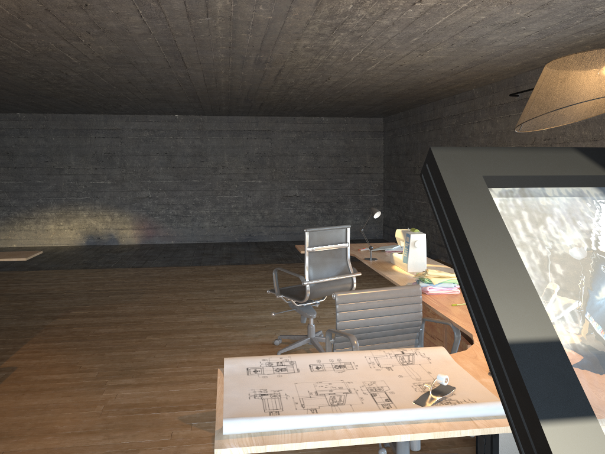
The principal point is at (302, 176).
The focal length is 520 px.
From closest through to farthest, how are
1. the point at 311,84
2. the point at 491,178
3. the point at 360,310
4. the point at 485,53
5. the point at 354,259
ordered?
the point at 491,178, the point at 360,310, the point at 485,53, the point at 311,84, the point at 354,259

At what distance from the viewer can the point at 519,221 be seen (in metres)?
18.1

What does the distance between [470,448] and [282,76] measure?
4.38m

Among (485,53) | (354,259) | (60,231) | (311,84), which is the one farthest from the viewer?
(60,231)

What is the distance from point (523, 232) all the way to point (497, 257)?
1921cm

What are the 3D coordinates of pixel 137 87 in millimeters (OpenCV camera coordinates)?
(-2167, -1169, 6844)

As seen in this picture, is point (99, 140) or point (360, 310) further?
point (99, 140)

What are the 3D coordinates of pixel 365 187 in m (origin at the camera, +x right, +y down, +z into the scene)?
(1.35, 0.24, 11.15)

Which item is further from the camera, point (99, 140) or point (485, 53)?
point (99, 140)

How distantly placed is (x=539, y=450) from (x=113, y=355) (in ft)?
14.4

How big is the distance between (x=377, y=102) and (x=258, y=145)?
318 centimetres

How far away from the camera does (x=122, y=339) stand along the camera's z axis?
14.6 feet

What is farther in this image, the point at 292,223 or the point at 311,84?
the point at 292,223

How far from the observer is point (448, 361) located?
1.93m

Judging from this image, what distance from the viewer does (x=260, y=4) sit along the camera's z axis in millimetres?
3381

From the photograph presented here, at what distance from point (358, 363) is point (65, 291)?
526 cm

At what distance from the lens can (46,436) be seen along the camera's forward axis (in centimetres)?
283

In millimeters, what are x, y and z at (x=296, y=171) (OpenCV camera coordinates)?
(-130, -96, 10929)

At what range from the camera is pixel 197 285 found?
21.2 feet

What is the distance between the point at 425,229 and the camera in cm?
883

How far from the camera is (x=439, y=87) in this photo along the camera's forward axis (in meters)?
6.89

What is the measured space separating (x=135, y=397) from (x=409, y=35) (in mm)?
3302

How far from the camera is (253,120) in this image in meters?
10.8
